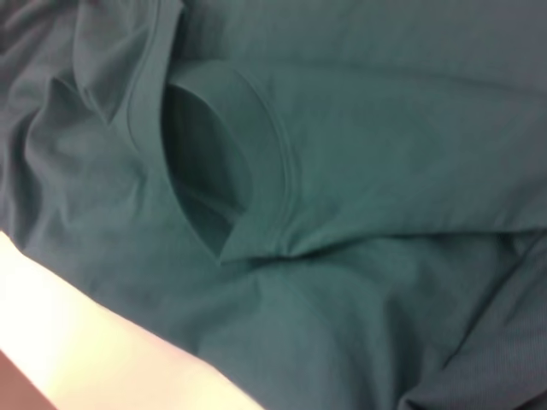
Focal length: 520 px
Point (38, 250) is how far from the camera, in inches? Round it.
13 inches
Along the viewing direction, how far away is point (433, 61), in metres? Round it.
0.24 metres
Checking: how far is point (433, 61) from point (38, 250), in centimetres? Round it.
27 centimetres
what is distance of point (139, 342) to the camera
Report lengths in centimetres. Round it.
30 centimetres
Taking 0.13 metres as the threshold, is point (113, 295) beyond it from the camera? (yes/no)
yes
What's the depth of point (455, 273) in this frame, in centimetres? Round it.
22 centimetres
